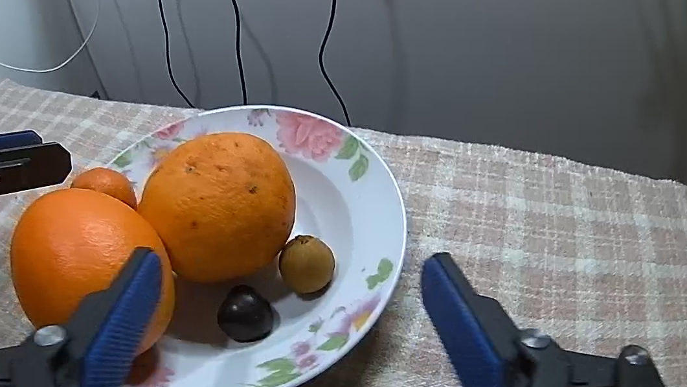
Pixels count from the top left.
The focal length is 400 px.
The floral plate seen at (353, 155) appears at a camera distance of 8.3 inches.
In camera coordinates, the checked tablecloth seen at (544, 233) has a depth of 7.3 inches.
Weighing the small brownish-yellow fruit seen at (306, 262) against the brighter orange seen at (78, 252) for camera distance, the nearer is the brighter orange.
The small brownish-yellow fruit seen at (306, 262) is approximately 1.0 inches in width.
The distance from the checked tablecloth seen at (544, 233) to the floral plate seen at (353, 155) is 4.7 inches.
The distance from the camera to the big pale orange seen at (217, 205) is 6.2 inches.
